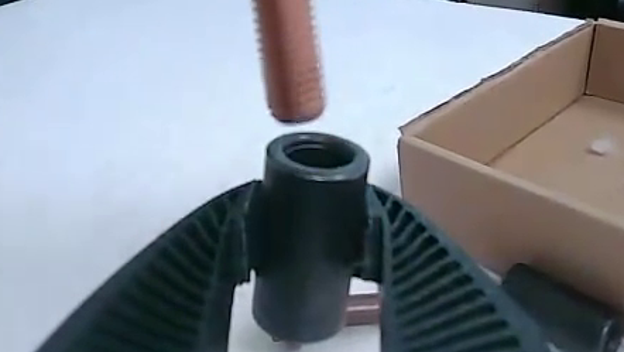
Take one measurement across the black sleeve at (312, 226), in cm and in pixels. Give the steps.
True span ≈ 4.1 cm
Edge pixels: (307, 132), (320, 339)
Apparent span = √((320 − 307)² + (339 − 132)²) = 207 px
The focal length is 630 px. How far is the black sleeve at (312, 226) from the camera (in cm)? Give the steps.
Distance from the camera = focal length × true span ÷ apparent span = 630 × 4.1 ÷ 207 = 12.5 cm
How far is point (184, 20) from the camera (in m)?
0.59
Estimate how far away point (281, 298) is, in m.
0.12
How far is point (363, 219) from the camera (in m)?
0.12
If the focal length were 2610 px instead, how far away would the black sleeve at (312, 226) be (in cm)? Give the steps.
Distance from the camera = focal length × true span ÷ apparent span = 2610 × 4.1 ÷ 207 = 51.7 cm
